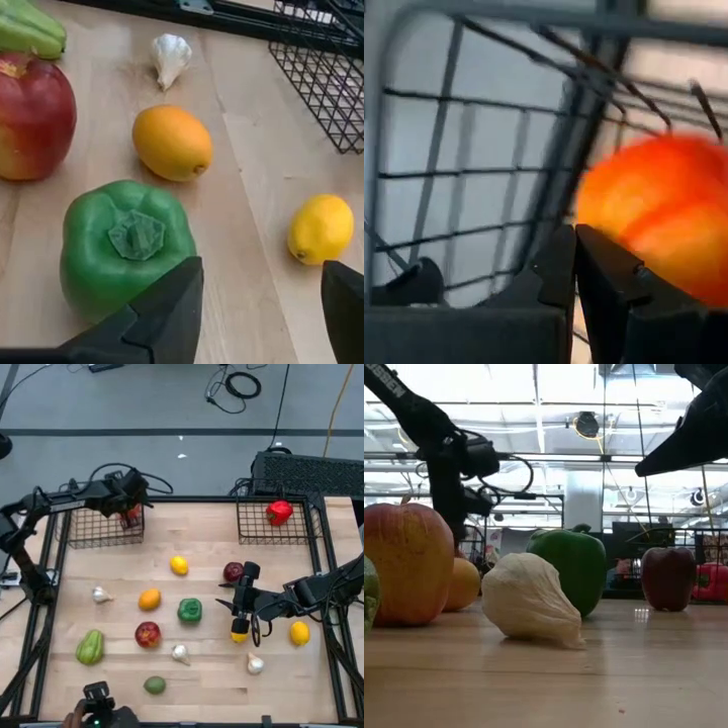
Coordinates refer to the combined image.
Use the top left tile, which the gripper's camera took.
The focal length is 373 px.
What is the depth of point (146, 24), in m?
0.514
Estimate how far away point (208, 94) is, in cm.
44.2
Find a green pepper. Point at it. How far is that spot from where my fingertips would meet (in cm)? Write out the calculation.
Where the fingertips would meet: at (266, 272), depth ≈ 10.9 cm
Green pepper: at (127, 244), depth ≈ 19.2 cm
Ahead = object depth - fingertip depth = 19.2 - 10.9 = 8.3 cm
Right of the fingertips ≈ -6.4 cm
Down from the fingertips ≈ 0.0 cm
Distance = sqrt(ahead^2 + right^2 + down^2) = sqrt(8.3^2 + (-6.4)^2 + 0.0^2) = 10.5 cm
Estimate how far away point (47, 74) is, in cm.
25.2
